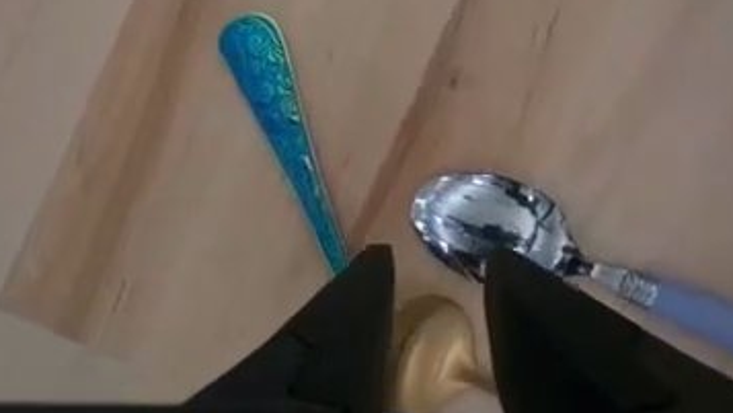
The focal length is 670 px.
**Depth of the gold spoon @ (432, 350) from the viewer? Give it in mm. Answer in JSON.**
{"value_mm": 210}

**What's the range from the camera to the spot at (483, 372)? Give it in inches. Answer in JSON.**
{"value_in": 8.5}

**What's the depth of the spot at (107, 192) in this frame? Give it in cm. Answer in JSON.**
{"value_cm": 20.9}

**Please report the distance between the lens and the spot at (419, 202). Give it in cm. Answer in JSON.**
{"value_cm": 21.3}

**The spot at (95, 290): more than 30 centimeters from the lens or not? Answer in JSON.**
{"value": false}

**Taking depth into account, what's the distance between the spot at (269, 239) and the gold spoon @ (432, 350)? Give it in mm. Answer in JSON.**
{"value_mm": 62}

